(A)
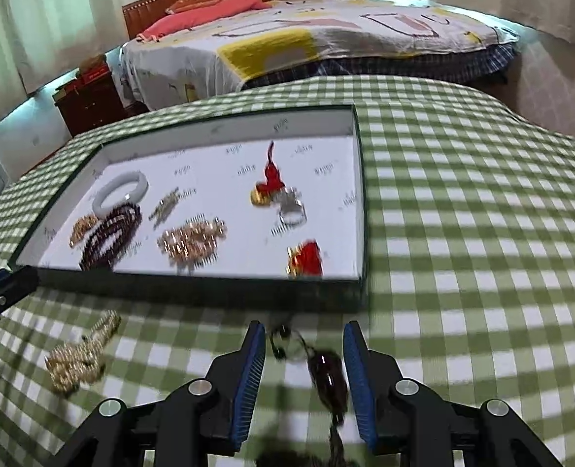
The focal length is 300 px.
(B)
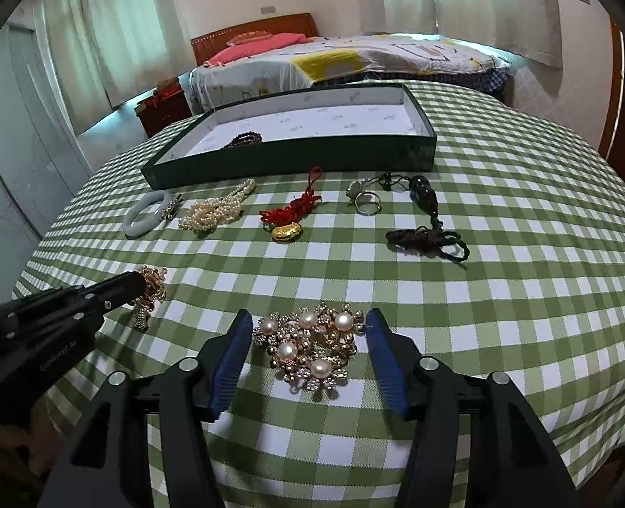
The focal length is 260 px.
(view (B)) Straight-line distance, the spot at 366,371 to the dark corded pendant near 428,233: 9.1 cm.
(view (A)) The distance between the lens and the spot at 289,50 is 56.3 cm.
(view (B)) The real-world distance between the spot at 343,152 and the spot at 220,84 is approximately 129.6 cm.
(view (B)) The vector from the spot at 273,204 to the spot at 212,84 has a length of 152.6 cm.
